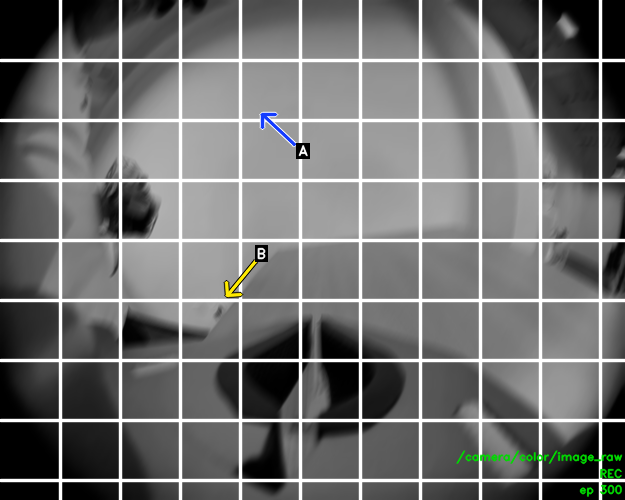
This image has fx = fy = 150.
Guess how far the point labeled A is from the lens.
Roughly 51.1 cm from the viewpoint.

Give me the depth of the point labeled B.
Its depth is about 80.6 cm.

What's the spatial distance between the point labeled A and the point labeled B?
Somewhere around 98.6 cm.

